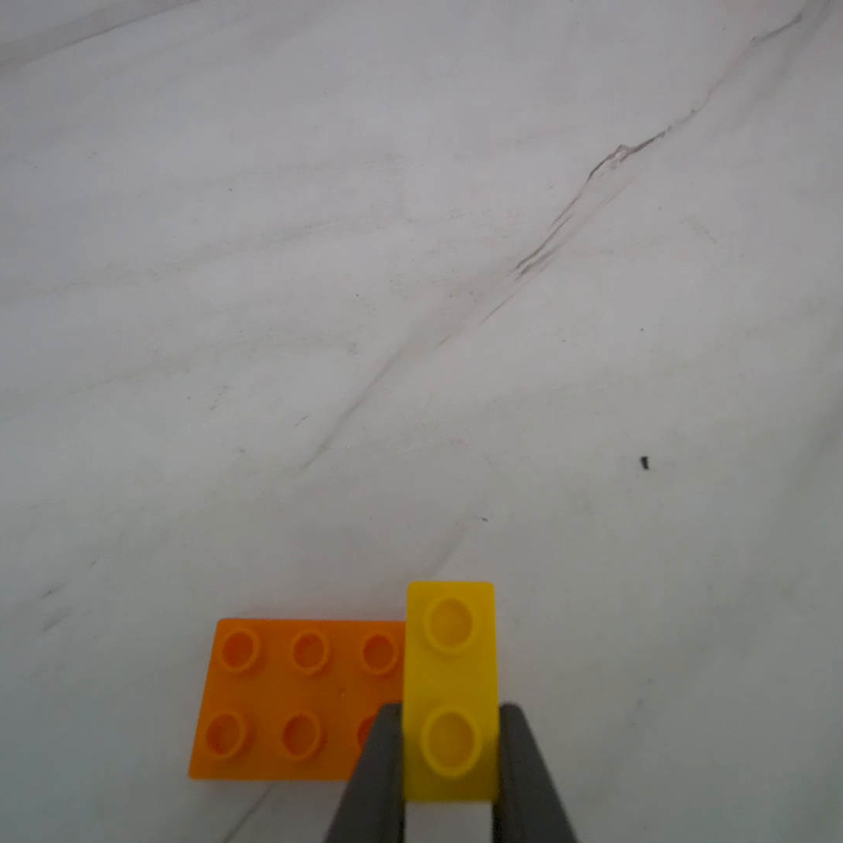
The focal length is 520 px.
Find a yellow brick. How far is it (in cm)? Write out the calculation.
Pixel: (452, 721)
Edges: (403, 691), (497, 691)
Apparent size = 497 − 403 = 94 px
Physical size ≈ 1.5 cm
Distance from the camera = focal length × physical size ÷ apparent size = 520 × 1.5 ÷ 94 = 8.3 cm
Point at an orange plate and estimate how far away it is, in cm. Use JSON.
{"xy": [302, 678], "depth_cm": 11.9}
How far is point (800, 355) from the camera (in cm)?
18.7
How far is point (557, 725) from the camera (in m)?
0.13
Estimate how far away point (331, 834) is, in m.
0.06
